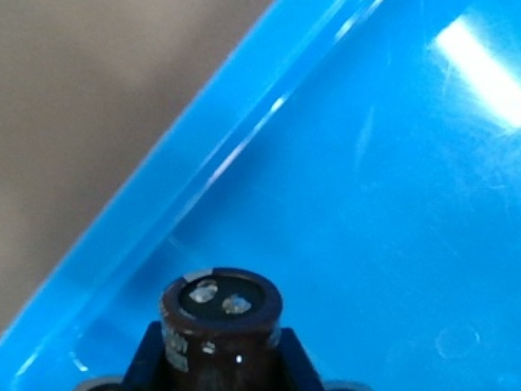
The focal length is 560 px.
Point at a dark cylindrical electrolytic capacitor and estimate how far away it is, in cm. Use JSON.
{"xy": [221, 312], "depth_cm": 13.8}
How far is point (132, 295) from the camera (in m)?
0.208
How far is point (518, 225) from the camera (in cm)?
19.4
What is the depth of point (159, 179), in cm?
16.0
